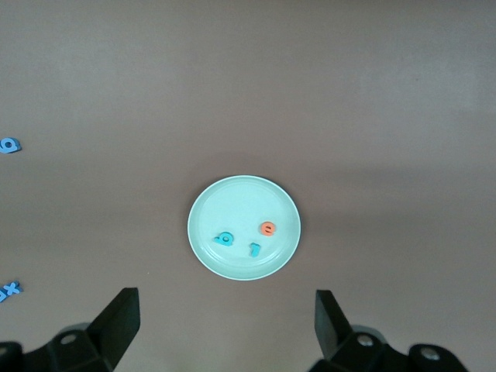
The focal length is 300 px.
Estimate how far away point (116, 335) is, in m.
0.12
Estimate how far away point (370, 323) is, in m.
0.60
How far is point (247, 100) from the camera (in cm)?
49.4
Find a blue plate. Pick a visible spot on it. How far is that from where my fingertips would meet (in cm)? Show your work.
Where the fingertips would meet: pixel (230, 296), depth: about 16.4 cm
Blue plate: pixel (229, 242), depth: about 54.8 cm
Forward = object depth - fingertip depth = 54.8 - 16.4 = 38.4 cm
Right of the fingertips: about -2.6 cm
Down from the fingertips: about 4.1 cm
Total distance = sqrt(forward^2 + right^2 + down^2) = sqrt(38.4^2 + (-2.6)^2 + 4.1^2) = 38.7 cm
